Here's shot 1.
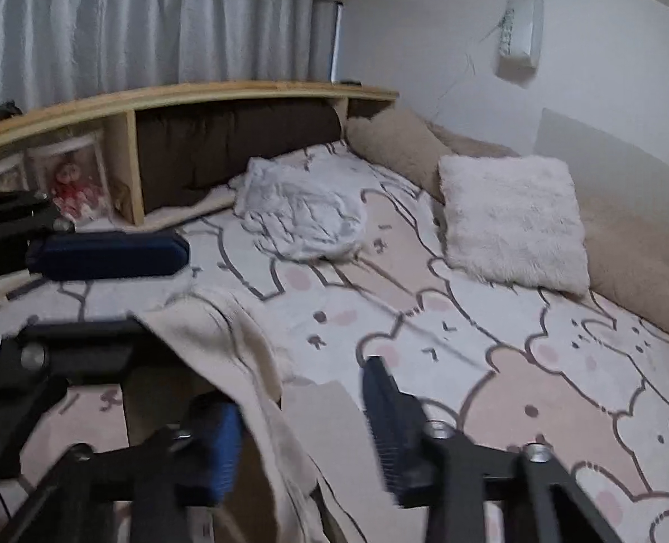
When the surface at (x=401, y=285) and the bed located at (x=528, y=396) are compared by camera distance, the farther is the surface at (x=401, y=285).
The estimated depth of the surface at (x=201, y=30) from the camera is 0.794 metres.
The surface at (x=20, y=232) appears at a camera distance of 0.079 metres.
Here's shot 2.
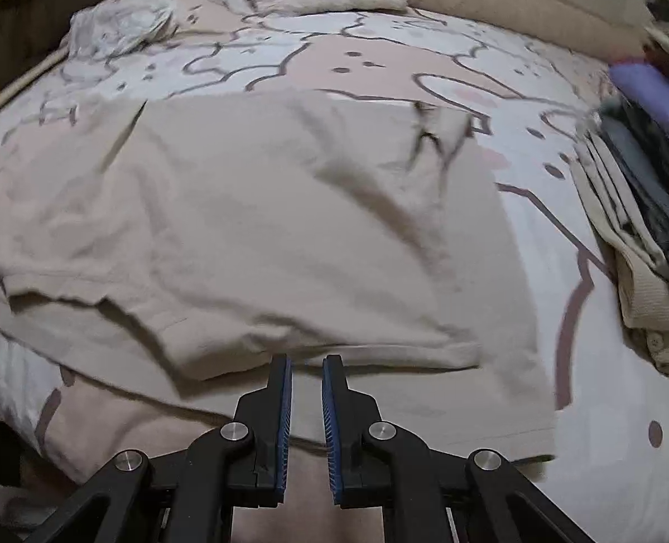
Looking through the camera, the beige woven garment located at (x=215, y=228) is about 0.226 metres away.
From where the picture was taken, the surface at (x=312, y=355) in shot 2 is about 0.171 metres away.
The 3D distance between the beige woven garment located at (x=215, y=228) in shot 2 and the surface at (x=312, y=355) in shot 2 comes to 0.115 metres.
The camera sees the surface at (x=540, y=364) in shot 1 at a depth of 0.507 metres.
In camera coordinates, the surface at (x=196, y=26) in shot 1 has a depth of 0.777 metres.
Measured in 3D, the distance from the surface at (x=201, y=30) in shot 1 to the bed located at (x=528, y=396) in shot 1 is 1.199 metres.
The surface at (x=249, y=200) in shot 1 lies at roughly 0.787 metres from the camera.
